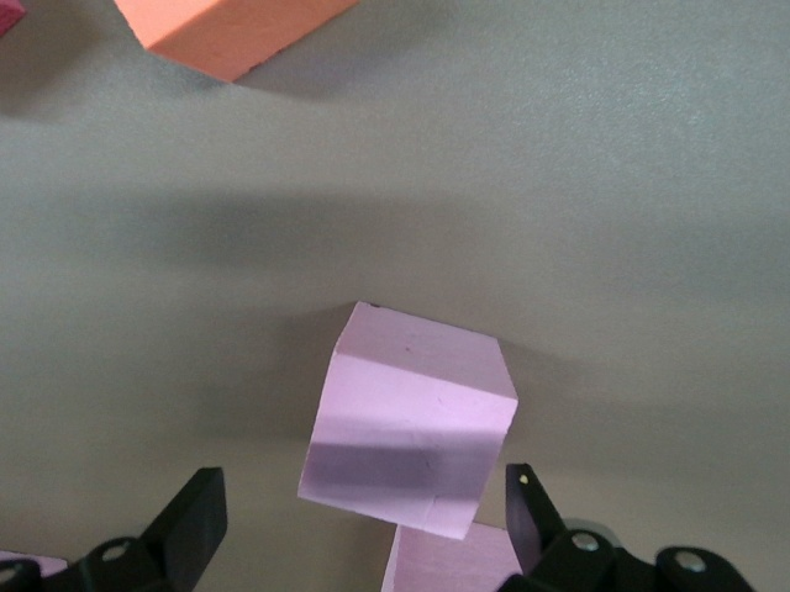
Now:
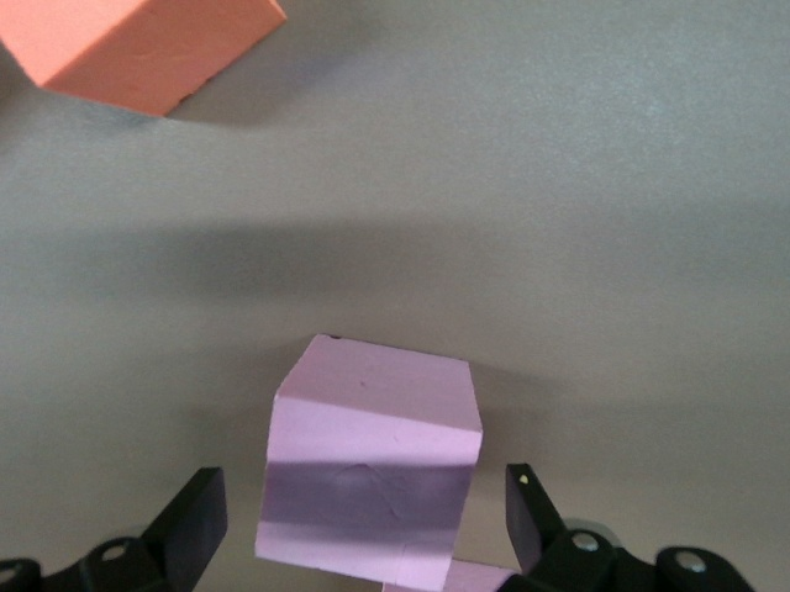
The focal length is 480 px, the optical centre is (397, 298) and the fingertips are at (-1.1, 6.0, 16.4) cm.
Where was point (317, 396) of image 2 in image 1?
[370, 356]
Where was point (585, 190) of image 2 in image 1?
[623, 188]
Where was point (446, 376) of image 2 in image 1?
[479, 349]
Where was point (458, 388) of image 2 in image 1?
[491, 360]
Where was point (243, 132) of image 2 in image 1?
[307, 104]
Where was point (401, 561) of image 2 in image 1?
[431, 510]
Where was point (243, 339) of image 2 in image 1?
[287, 301]
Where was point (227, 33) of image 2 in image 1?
[309, 10]
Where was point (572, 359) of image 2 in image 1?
[592, 343]
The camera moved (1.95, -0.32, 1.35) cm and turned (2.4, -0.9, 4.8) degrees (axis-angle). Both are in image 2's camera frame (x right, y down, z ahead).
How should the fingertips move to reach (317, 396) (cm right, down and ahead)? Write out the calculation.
In image 1: (370, 356)
Lens distortion: small
Without the rotation = (370, 356) rotated by (-2.4, 0.9, -4.8) degrees = (383, 378)
Shift in x = 383 − 317 = 66 px
Pixels from centre = 383 − 397 = -14 px
Depth = (focal length × move right − pixels from centre × move ahead) ÷ shift = (480 × 1.95 − (-14) × 1.35) ÷ 66 = (936 − (-18.9)) ÷ 66 = 954.9 ÷ 66 = 14.5 cm
Right of the camera = (x − centre x) × depth ÷ focal length = (317 − 397) × 14.5 ÷ 480 = -2.4 cm
Down from the camera = (y − centre y) × depth ÷ focal length = (396 − 298) × 14.5 ÷ 480 = 3.0 cm
From the fingertips = (right, down, depth) − fingertips = (-2.4, 3.0, 14.5) − (-1.1, 6.0, 16.4) = (-1.3, -3.0, -1.9) cm
Between the fingers? no
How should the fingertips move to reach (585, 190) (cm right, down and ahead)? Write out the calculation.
In image 1: (623, 188)
Lens distortion: small
Without the rotation = (623, 188) rotated by (-2.4, 0.9, -4.8) degrees = (621, 189)
Shift in x = 621 − 585 = 36 px
Pixels from centre = 621 − 397 = 224 px
Depth = (focal length × move right − pixels from centre × move ahead) ÷ shift = (480 × 1.95 − 224 × 1.35) ÷ 36 = (936 − 302.4) ÷ 36 = 633.6 ÷ 36 = 17.6 cm
Right of the camera = (x − centre x) × depth ÷ focal length = (585 − 397) × 17.6 ÷ 480 = 6.9 cm
Down from the camera = (y − centre y) × depth ÷ focal length = (190 − 298) × 17.6 ÷ 480 = -4.0 cm
From the fingertips = (right, down, depth) − fingertips = (6.9, -4.0, 17.6) − (-1.1, 6.0, 16.4) = (8.0, -10.0, 1.2) cm
Between the fingers? no
